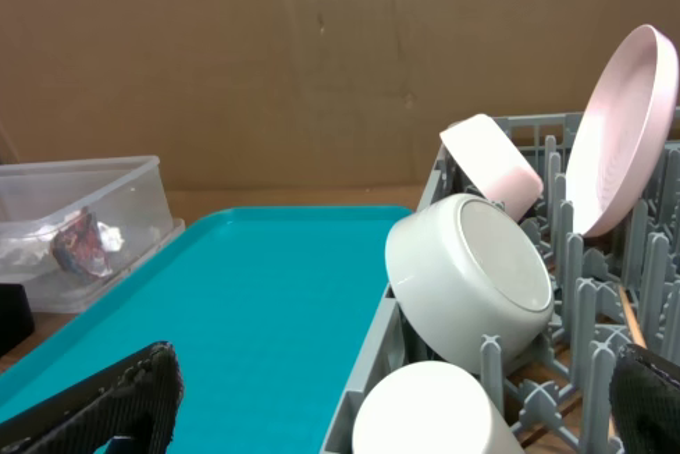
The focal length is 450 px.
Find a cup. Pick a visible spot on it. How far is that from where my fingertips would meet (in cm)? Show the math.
Where the fingertips would meet: at (392, 367), depth ≈ 9.5 cm
Cup: at (463, 261), depth ≈ 25.1 cm
Ahead = object depth − fingertip depth = 25.1 − 9.5 = 15.6 cm
Right of the fingertips ≈ 3.9 cm
Down from the fingertips ≈ -0.2 cm
Straight-line distance = √(ahead² + right² + down²) = √(15.6² + 3.9² + (-0.2)²) = 16.1 cm
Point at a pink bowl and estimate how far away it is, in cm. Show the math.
Location: (495, 166)
Edge pixels: (459, 123), (529, 208)
Span in the image = √((529 − 459)² + (208 − 123)²) = 110 px
Actual span ≈ 10.4 cm
Depth = focal length × actual span / span in the image = 450 × 10.4 / 110 = 42.5 cm
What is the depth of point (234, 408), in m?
0.324
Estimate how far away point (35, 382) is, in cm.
37.6
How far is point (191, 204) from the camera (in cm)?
71.3
